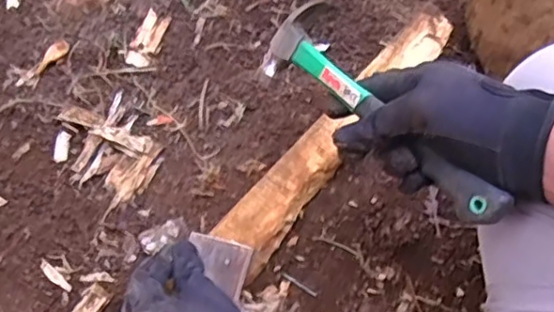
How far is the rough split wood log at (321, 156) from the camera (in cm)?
64.1
